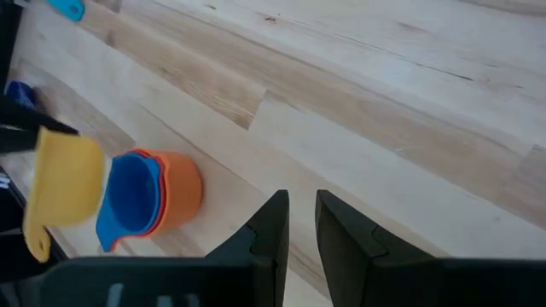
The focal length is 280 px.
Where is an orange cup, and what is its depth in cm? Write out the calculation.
Pixel: (182, 177)
Endpoints: (163, 152), (179, 224)
Apparent span = √((179 − 163)² + (224 − 152)²) = 74 px
Actual span ≈ 7.3 cm
Distance from the camera = focal length × actual span ÷ apparent span = 280 × 7.3 ÷ 74 = 27.6 cm
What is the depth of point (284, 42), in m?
0.252
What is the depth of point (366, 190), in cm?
21.6
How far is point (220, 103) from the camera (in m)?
0.285
